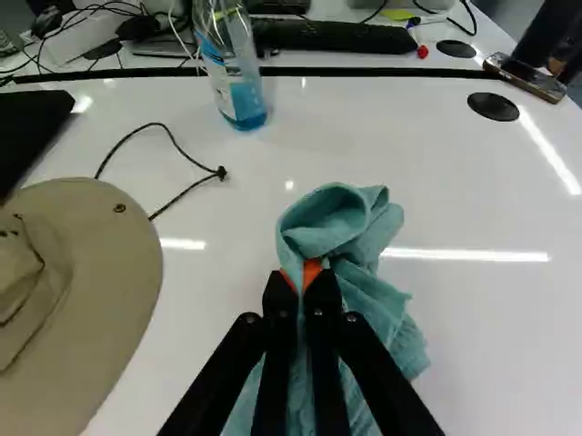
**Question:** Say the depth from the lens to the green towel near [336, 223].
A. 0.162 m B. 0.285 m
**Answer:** A

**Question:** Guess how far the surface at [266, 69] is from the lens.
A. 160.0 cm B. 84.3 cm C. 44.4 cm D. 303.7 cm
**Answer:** C

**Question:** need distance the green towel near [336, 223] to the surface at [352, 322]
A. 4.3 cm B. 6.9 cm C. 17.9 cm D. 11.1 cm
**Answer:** B

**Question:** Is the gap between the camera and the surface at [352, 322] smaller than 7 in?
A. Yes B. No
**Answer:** A

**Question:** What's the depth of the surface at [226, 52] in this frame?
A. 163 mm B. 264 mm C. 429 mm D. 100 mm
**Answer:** B

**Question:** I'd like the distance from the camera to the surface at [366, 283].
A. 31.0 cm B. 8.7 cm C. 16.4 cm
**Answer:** C

